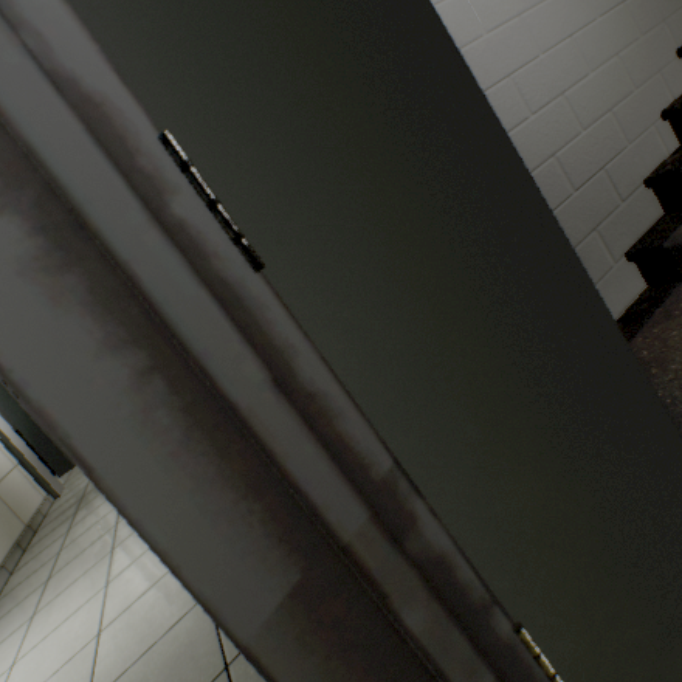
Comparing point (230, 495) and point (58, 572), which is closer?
point (230, 495)

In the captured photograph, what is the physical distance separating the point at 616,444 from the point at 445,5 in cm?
159

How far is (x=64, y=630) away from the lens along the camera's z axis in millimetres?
2738

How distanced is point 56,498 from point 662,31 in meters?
7.43

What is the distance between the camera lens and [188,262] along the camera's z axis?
19.7 inches

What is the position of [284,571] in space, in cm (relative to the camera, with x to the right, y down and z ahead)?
(-6, 24, 57)

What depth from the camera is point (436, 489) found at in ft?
2.12

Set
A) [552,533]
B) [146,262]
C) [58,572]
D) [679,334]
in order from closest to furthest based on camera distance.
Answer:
[146,262] < [552,533] < [679,334] < [58,572]

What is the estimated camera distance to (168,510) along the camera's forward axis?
1.72 feet

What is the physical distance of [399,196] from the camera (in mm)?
597

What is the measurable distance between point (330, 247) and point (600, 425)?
46cm

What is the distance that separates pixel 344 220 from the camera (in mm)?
586

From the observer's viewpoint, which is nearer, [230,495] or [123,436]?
[123,436]

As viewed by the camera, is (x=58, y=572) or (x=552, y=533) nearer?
(x=552, y=533)

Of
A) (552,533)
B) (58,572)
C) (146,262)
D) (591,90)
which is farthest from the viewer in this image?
(58,572)

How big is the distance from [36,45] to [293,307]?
36cm

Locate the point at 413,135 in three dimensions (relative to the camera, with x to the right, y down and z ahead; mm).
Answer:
(91, -257, 592)

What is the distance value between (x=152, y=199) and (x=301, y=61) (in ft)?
0.77

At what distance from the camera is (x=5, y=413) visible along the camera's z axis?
7917mm

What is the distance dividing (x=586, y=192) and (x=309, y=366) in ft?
5.58

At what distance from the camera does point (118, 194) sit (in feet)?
1.57

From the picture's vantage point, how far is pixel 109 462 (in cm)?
51

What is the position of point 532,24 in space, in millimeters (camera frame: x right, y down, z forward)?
(728, -1207, 1732)
